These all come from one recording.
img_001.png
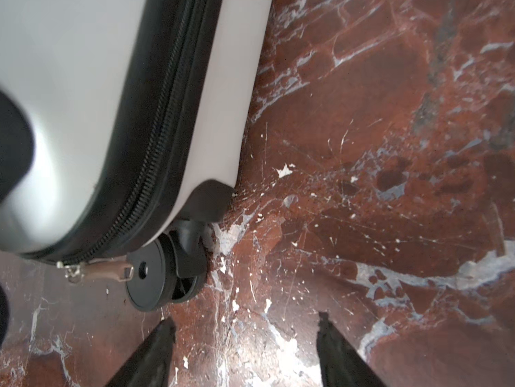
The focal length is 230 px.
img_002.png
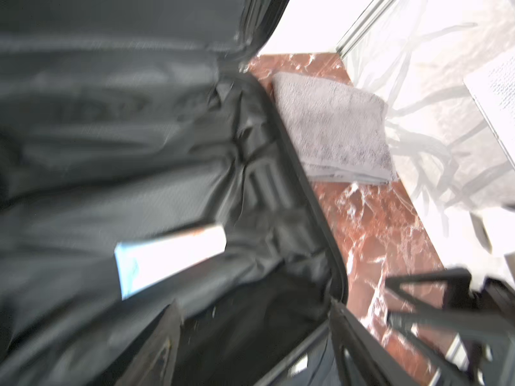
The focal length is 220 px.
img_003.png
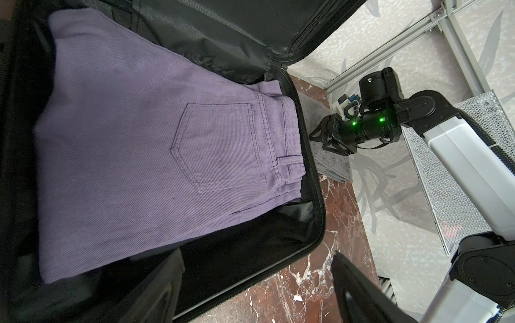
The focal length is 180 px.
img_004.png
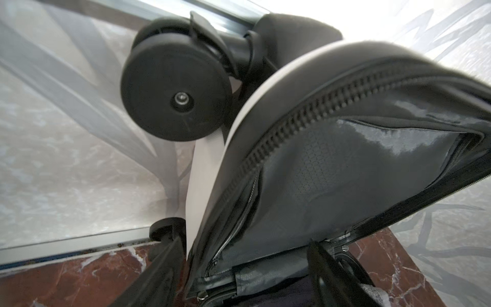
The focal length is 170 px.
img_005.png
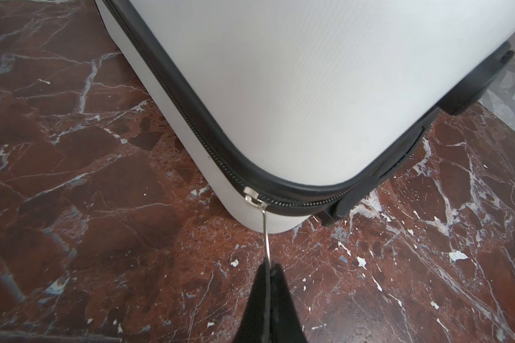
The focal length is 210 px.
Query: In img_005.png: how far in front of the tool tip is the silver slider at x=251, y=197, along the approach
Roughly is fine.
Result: 0.03 m.
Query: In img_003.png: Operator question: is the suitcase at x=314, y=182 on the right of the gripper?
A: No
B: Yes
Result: B
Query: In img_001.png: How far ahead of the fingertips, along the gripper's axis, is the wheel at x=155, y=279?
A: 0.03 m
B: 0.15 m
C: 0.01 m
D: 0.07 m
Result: D
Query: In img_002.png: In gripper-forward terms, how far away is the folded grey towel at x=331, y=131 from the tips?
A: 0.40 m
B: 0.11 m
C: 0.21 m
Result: A
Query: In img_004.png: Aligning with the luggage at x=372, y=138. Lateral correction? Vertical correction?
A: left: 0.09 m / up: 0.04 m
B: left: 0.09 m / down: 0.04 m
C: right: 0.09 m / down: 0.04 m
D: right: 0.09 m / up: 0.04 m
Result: D
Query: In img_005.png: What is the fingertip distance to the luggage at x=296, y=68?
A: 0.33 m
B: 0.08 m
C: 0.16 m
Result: B
